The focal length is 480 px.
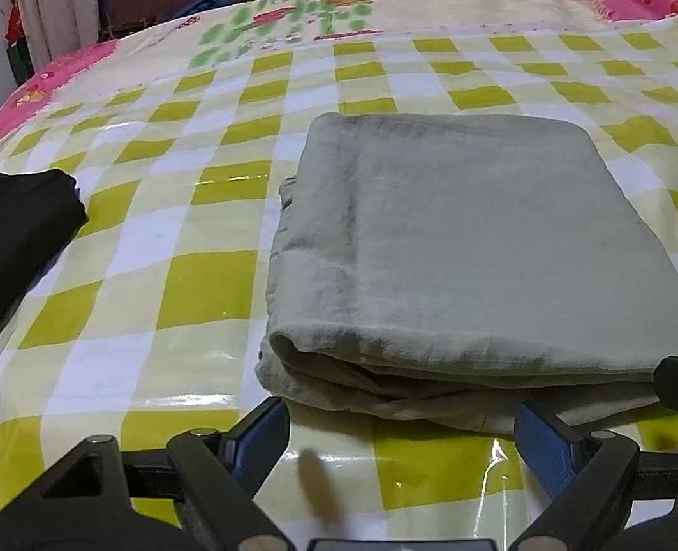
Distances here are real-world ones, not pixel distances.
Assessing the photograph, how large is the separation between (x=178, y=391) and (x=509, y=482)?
0.489 feet

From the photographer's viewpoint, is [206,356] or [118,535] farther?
[206,356]

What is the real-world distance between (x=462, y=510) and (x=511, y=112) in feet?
1.14

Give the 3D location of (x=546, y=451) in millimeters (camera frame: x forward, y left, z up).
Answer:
(106, -52, -44)

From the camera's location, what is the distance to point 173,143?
1.436 ft

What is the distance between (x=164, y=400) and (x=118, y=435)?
28 millimetres

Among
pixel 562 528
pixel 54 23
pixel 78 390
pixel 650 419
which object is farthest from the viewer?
pixel 54 23

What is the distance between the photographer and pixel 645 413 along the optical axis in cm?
16.2

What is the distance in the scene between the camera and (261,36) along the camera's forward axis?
75.8 centimetres

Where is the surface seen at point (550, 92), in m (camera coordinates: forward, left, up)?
(0.417, -0.206, 0.187)

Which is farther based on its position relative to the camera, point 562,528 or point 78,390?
point 78,390

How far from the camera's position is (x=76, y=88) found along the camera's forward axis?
0.79 metres

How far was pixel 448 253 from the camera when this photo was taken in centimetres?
22.2

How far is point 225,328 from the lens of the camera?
0.777 feet

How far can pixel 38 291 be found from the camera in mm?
303

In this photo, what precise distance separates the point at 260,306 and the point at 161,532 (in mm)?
185

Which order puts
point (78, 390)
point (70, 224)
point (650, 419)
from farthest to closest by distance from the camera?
point (70, 224)
point (78, 390)
point (650, 419)

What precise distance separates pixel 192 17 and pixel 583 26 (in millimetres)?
971

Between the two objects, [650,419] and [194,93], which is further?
[194,93]

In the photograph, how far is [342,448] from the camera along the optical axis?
0.17m

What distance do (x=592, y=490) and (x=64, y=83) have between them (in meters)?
1.17

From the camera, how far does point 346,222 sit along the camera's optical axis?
0.23 metres

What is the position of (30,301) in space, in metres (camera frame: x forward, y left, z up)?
(0.297, 0.229, -0.016)
